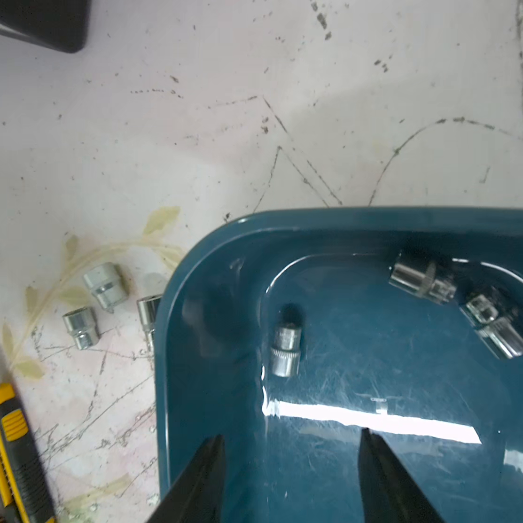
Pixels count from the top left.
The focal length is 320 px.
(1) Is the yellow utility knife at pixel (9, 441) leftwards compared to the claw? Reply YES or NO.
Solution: YES
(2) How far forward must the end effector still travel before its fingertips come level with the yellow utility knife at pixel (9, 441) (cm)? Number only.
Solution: 9.6
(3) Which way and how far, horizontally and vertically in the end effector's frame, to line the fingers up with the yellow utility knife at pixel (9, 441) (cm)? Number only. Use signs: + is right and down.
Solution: [-21.2, 12.4]
